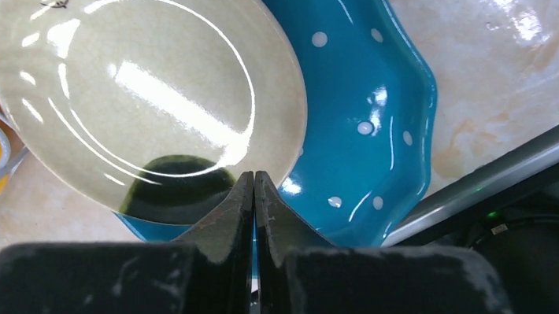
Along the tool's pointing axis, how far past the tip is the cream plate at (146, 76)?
4.6 centimeters
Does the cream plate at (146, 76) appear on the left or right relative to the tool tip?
left
